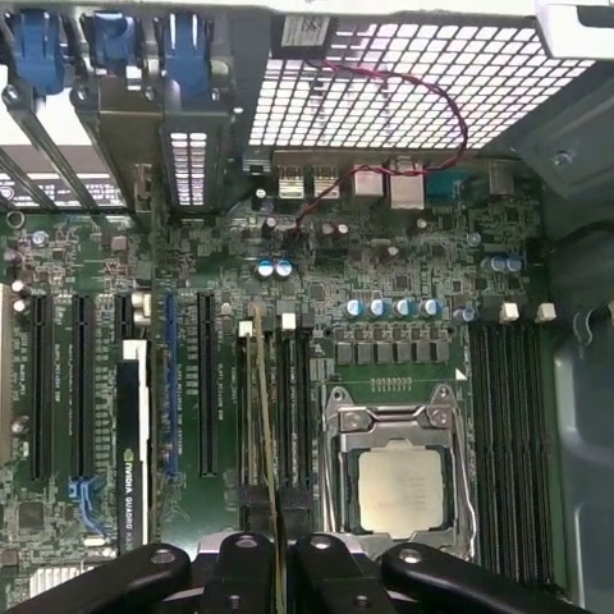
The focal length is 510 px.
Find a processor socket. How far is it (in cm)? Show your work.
Pixel: (401, 486)
Endpoints: (322, 473), (466, 470)
Size in pixels = √((466 - 322)² + (473 - 470)²) = 144 px
Actual size ≈ 7.6 cm
Distance = focal length × actual size / size in pixels = 510 × 7.6 / 144 = 26.9 cm
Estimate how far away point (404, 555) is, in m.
0.109
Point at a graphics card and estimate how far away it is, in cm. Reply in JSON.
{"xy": [131, 435], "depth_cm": 18.5}
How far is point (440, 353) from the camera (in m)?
0.261
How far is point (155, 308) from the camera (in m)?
0.188
